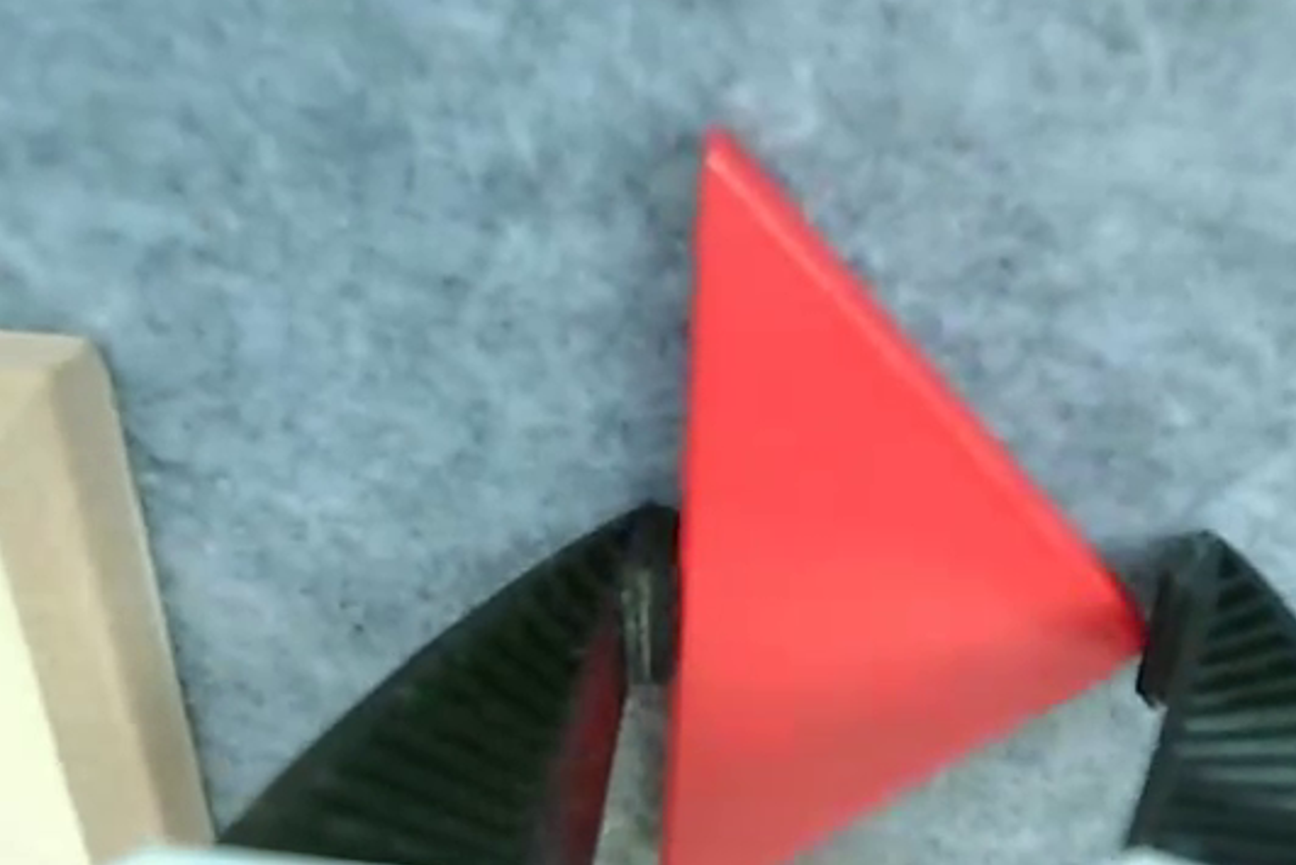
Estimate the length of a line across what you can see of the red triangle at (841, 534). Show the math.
Real span ≈ 4.0 cm
Endpoints: (683, 525), (1087, 548)
Span in the image = √((1087 - 683)² + (548 - 525)²) = 405 px
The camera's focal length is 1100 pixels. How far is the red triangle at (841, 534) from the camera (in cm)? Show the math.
Depth = focal length · real span / span in the image = 1100 · 4.0 / 405 = 10.9 cm
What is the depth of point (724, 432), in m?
0.101
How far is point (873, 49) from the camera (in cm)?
9.4
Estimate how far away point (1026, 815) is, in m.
0.133
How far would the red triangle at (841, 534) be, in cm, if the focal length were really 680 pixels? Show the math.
Depth = focal length · real span / span in the image = 680 · 4.0 / 405 = 6.7 cm
